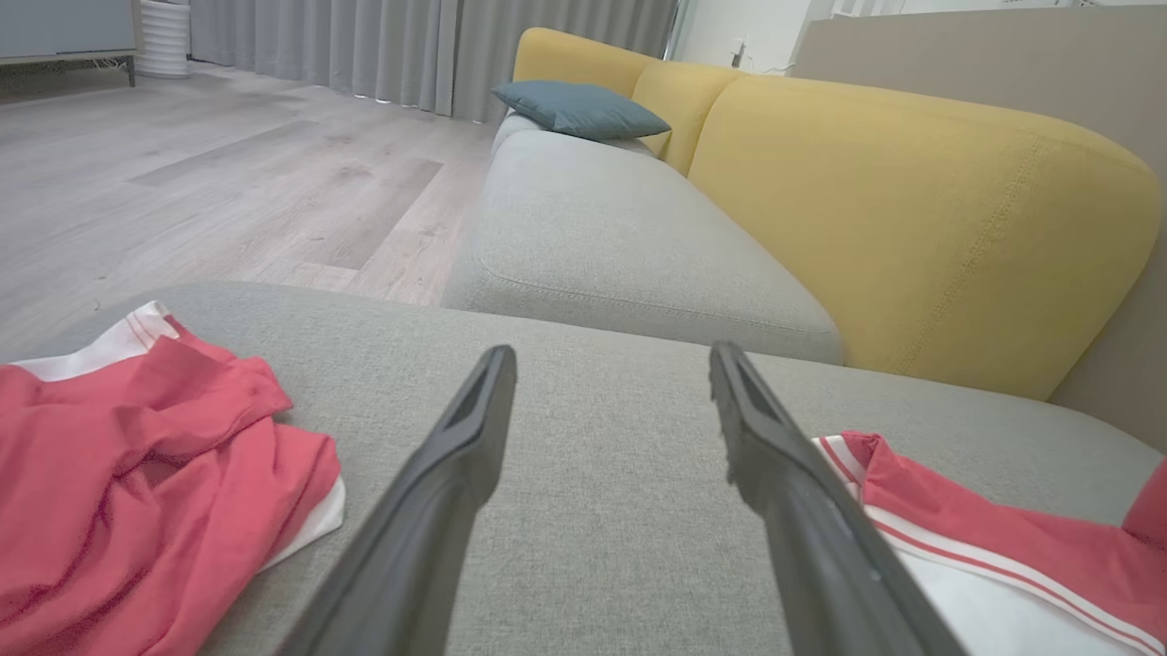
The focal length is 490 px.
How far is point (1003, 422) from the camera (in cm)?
47.5
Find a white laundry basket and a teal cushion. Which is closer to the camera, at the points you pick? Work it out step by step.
White laundry basket: at (163, 59), depth: about 240.0 cm
Teal cushion: at (580, 110), depth: about 158.9 cm
Depths: 158.9 < 240.0
Closer to the camera: teal cushion
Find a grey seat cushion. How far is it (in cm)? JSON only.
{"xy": [602, 248], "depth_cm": 67.9}
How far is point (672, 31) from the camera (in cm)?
336.7
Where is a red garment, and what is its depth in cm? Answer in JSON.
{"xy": [141, 482], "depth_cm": 17.4}
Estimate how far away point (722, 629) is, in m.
0.21
